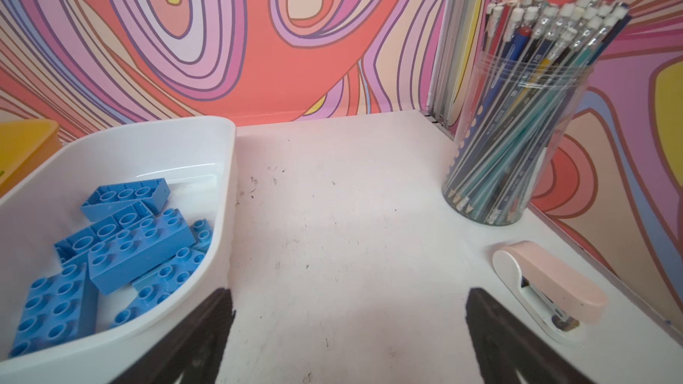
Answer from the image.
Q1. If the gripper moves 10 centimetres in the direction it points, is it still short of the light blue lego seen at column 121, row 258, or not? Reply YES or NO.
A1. NO.

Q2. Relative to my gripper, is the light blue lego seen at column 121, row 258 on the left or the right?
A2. Left.

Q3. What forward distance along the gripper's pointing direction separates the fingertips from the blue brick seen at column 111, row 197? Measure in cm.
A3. About 15.0 centimetres.

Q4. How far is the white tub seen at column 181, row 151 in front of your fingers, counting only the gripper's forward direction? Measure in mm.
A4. About 227 millimetres.

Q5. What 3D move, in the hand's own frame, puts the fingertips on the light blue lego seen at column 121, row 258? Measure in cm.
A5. 16.5 centimetres to the left, 6.0 centimetres down, 7.7 centimetres forward.

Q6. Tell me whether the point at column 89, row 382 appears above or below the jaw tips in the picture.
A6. Below.

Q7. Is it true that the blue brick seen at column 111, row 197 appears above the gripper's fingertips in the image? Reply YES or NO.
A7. YES.

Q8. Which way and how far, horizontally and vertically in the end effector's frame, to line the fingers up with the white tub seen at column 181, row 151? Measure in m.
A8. 0.201 metres to the left, 0.046 metres down.

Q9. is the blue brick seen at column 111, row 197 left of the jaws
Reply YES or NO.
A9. YES.

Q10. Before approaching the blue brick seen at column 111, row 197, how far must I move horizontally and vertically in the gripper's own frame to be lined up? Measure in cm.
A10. 23.1 centimetres to the left, 5.8 centimetres down.

